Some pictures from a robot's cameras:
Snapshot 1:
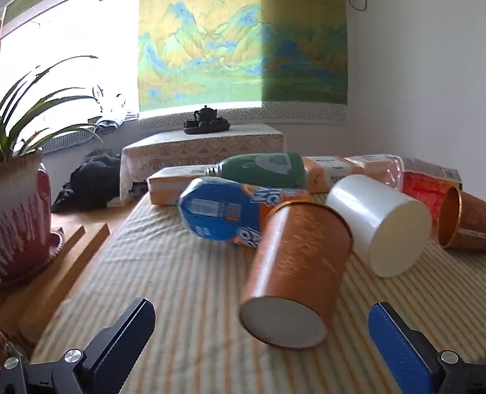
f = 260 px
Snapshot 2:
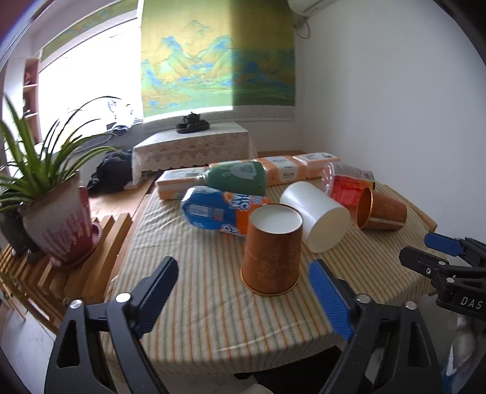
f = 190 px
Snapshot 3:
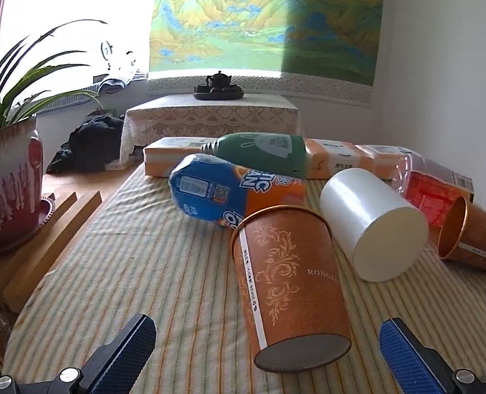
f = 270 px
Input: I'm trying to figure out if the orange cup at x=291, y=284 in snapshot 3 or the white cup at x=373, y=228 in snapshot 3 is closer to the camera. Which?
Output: the orange cup
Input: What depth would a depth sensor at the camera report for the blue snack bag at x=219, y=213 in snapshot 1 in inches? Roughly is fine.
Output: 9 inches
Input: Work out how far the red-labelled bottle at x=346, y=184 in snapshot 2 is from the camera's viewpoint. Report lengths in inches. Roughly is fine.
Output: 12 inches
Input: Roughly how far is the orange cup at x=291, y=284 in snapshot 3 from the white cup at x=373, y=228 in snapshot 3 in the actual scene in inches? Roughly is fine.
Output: 4 inches
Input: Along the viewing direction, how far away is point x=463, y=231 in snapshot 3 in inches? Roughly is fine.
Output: 8 inches
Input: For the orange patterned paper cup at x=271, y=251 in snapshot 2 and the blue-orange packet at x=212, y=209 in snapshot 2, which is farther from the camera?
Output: the blue-orange packet
